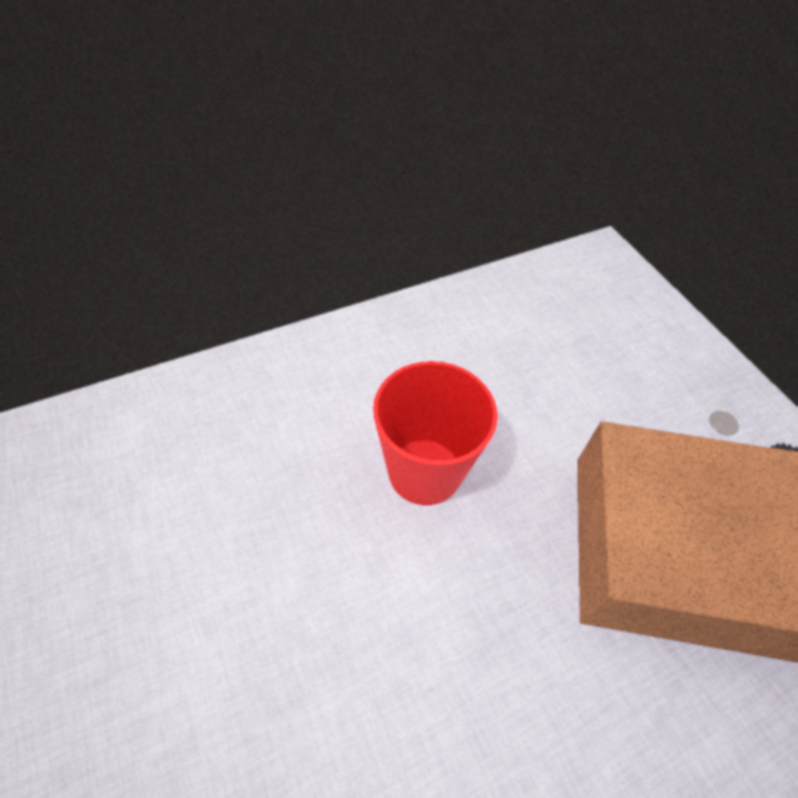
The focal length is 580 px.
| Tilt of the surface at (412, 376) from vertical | 9 deg |
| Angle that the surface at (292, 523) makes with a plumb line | 90 deg |
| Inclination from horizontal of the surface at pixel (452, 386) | 82 deg |
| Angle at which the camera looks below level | 55 deg |
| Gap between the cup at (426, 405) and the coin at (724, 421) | 215 mm |
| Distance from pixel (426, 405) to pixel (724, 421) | 260 mm |
